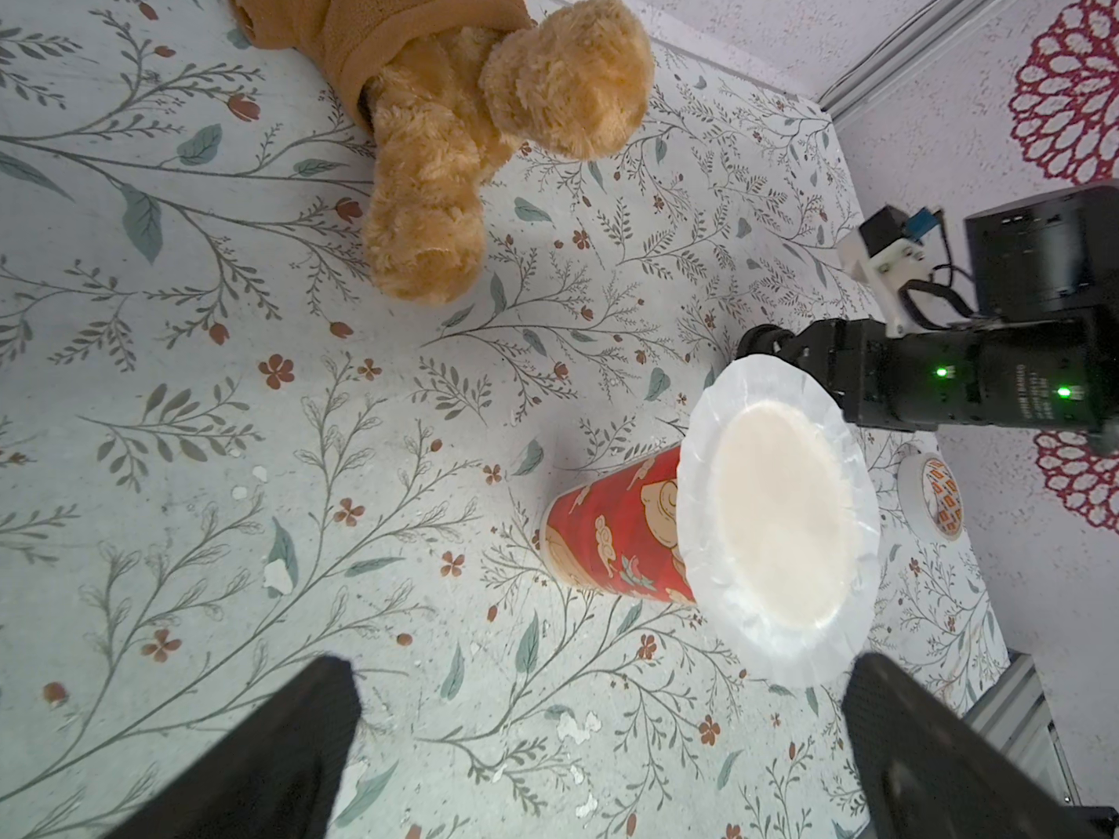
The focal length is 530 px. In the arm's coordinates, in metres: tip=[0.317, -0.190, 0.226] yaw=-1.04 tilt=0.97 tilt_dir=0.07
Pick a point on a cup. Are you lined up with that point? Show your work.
Cup: at (613, 527)
Spot straight below the gripper: (371, 628)
Offset right in the image: about 0.088 m
Offset up in the image: about 0.043 m
Image right, in the arm's axes = (cos(yaw), sin(yaw)) = (cos(-1.04), sin(-1.04)) = (0.506, -0.862)
Image up, in the arm's axes = (-sin(yaw), cos(yaw)) = (0.862, 0.506)
Move = offset right * image right + offset up * image up = 0.088 * (0.506, -0.862) + 0.043 * (0.862, 0.506) = (0.082, -0.054) m
Goal = tip + move = (0.317, -0.190) + (0.082, -0.054) = (0.399, -0.244) m
Length of the move = sqrt(0.082^2 + (-0.054)^2) = 0.098 m
Lined up (within 0.02 m)? 0.098 >= 0.02, so no
